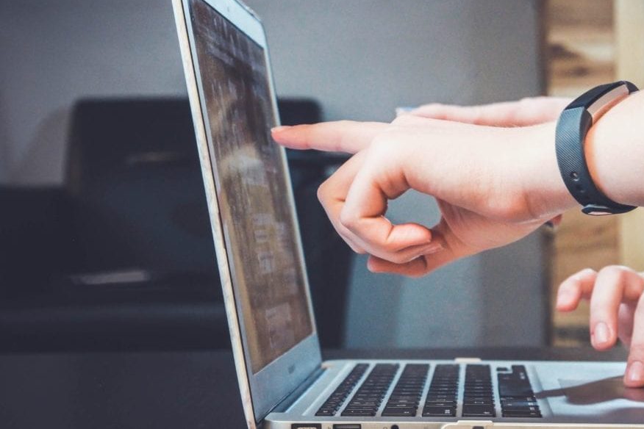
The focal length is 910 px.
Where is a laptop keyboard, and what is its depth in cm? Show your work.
Position in the image: (436, 393)
Endpoints: (328, 397), (533, 391)
Size in the image = sqrt((533 - 328)**2 + (397 - 391)**2) = 205 px
Physical size ~ 9.7 cm
Depth = focal length * physical size / size in the image = 910 * 9.7 / 205 = 43.1 cm
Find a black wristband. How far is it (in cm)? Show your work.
Position in the image: (576, 146)
Endpoints: (583, 211), (594, 88)
Size in the image = sqrt((594 - 583)**2 + (211 - 88)**2) = 123 px
Physical size ~ 5.4 cm
Depth = focal length * physical size / size in the image = 910 * 5.4 / 123 = 40.0 cm
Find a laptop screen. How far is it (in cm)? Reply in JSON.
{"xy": [251, 186], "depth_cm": 45.2}
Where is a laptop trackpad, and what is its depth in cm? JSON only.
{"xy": [627, 401], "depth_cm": 42.1}
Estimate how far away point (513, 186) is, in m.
0.403
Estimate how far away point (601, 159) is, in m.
0.389
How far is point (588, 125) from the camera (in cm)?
39.4
